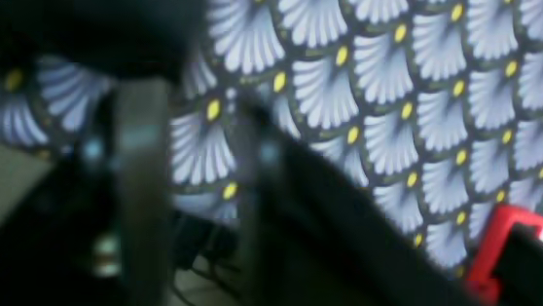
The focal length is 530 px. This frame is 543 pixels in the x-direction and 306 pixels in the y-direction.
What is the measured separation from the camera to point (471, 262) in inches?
10.51

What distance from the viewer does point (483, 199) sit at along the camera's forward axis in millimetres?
254

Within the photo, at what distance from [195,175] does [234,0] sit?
57 mm

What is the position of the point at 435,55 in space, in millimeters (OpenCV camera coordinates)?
(61, -37, 213)

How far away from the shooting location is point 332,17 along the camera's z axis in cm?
18.5

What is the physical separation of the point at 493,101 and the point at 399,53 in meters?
0.06

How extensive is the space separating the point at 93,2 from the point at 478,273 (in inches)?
8.75

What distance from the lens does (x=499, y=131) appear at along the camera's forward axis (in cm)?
24.4

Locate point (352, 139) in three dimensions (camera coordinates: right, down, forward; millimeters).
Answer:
(29, -5, 205)

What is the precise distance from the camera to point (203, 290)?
1.13 meters

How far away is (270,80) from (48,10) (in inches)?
3.14

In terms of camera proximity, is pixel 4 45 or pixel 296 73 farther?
pixel 296 73

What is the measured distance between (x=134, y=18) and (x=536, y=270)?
0.22 metres

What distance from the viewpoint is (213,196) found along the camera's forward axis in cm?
18.1

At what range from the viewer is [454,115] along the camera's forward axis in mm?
229

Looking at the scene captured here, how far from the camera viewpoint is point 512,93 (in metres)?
0.24

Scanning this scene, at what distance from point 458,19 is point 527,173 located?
9.1 centimetres

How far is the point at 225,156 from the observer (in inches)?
7.04

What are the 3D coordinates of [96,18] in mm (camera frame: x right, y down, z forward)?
(-41, -32, 121)
